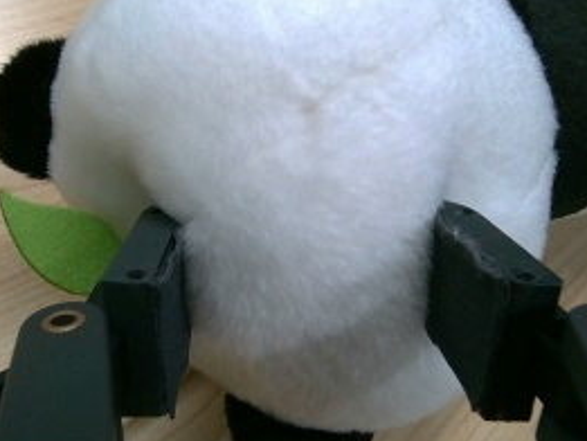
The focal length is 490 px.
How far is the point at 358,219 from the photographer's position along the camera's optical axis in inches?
3.46

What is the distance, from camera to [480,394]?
3.08 inches

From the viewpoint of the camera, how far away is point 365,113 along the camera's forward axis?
10.0 cm

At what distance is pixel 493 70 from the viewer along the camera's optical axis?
11.5 cm

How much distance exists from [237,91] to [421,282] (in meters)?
0.05

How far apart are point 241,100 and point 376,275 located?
0.139 ft

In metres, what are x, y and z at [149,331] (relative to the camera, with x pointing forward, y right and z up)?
(0.073, -0.022, -0.017)

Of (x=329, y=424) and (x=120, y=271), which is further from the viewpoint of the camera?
(x=329, y=424)

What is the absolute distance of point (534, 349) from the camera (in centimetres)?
7.5

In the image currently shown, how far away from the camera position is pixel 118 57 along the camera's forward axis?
8.5 cm

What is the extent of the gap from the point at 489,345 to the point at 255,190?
4.6 centimetres

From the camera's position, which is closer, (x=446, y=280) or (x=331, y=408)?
(x=446, y=280)

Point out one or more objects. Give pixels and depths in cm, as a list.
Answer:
- green leaf (55, 237): 11.6 cm

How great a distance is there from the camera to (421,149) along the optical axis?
0.298 feet

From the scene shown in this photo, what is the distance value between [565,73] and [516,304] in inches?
3.12

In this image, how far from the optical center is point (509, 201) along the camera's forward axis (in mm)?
106

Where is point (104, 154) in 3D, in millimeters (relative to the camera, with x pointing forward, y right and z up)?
(95, -38, 13)

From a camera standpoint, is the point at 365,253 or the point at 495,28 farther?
the point at 495,28
